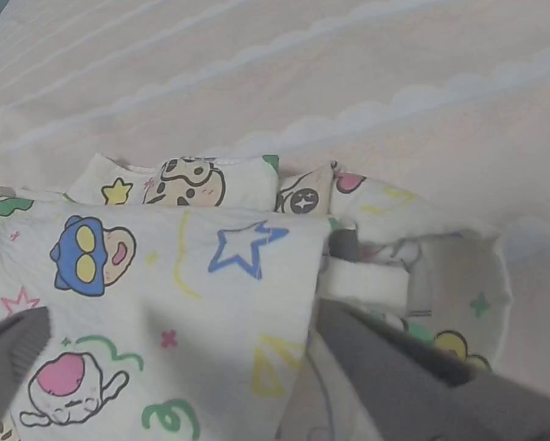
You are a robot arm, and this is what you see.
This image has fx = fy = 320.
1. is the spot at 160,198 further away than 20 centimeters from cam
Nope.
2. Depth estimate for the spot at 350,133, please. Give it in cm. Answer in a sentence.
The estimated depth of the spot at 350,133 from the camera is 16 centimeters.
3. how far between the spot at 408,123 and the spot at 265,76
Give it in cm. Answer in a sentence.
The distance separating the spot at 408,123 and the spot at 265,76 is roughly 9 centimeters.
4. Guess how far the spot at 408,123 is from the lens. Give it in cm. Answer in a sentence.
From where the picture was taken, the spot at 408,123 is about 15 centimeters away.
